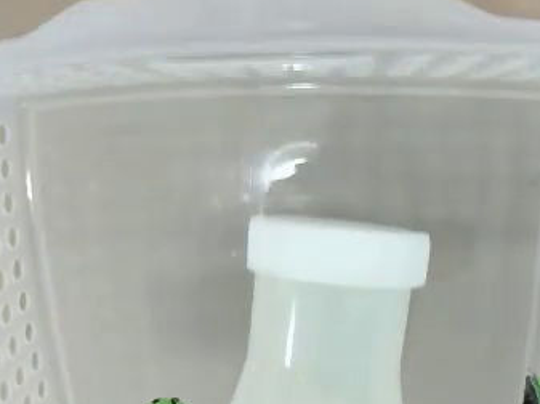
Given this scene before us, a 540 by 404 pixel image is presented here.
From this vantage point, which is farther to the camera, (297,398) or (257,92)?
(257,92)

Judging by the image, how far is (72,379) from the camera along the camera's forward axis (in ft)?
0.709

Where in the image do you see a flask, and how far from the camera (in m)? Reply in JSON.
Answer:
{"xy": [322, 385], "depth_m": 0.139}

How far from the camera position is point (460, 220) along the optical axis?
0.189 metres

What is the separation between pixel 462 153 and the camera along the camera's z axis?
18.5 cm

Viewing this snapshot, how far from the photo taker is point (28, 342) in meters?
0.199

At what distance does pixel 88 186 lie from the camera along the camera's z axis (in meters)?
0.201

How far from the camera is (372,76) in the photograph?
18.1 cm

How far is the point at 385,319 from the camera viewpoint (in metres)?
0.143

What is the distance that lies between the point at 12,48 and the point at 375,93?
4.44 inches

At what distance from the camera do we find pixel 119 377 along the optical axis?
0.214m

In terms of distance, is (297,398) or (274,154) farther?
(274,154)

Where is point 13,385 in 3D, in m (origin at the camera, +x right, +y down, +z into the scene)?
(-0.093, 0.062, 0.186)

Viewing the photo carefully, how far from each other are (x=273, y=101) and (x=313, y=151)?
21mm

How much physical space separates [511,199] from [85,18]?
145mm

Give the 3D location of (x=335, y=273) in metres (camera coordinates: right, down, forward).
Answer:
(0.016, 0.018, 0.142)

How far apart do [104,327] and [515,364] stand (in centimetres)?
15.6

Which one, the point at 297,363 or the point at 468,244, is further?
the point at 468,244
